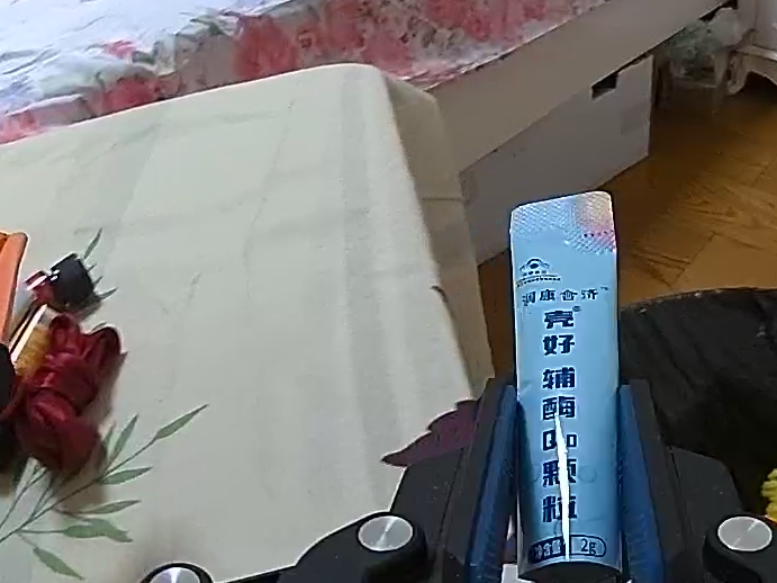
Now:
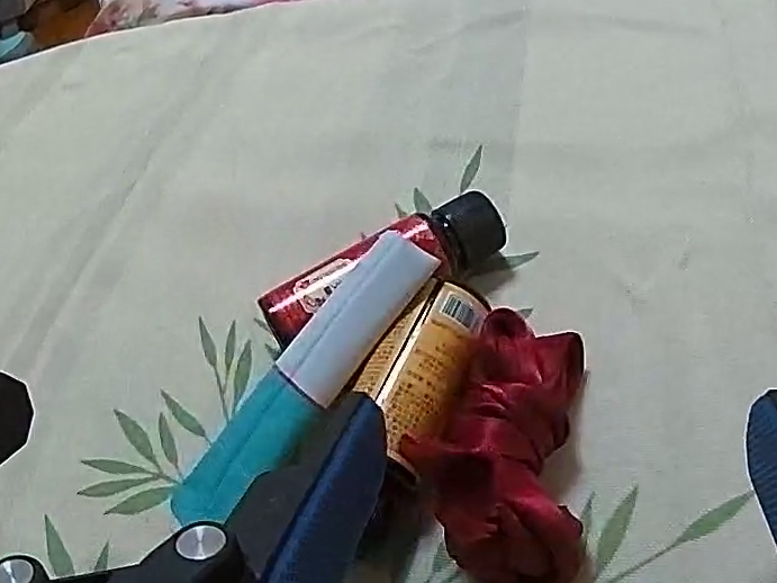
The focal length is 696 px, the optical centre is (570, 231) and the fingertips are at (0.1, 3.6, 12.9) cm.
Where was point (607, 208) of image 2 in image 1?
[164, 254]
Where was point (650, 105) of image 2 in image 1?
[212, 178]
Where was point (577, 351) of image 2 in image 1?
[114, 339]
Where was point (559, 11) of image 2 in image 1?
[184, 119]
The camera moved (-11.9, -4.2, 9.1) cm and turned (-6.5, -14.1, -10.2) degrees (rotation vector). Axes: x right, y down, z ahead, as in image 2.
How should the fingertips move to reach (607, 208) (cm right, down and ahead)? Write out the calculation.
Same point in image 1: (164, 254)
Lens distortion: too large to triangulate
Depth ≈ 21.8 cm
Right of the camera = (x − centre x) × depth ÷ focal length = (607 − 570) × 21.8 ÷ 696 = 1.2 cm
Down from the camera = (y − centre y) × depth ÷ focal length = (208 − 231) × 21.8 ÷ 696 = -0.7 cm
From the fingertips = (right, down, depth) − fingertips = (1.2, -0.7, 21.8) − (0.1, 3.6, 12.9) = (1.1, -4.3, 8.9) cm
Between the fingers? no
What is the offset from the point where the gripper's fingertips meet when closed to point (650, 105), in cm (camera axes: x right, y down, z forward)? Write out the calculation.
Same point in image 1: (212, 178)
Lens distortion: too large to triangulate
Depth ≈ 25.9 cm
Right of the camera = (x − centre x) × depth ÷ focal length = (650 − 570) × 25.9 ÷ 696 = 3.0 cm
Down from the camera = (y − centre y) × depth ÷ focal length = (105 − 231) × 25.9 ÷ 696 = -4.7 cm
From the fingertips = (right, down, depth) − fingertips = (3.0, -4.7, 25.9) − (0.1, 3.6, 12.9) = (2.9, -8.3, 13.0) cm
Between the fingers? no
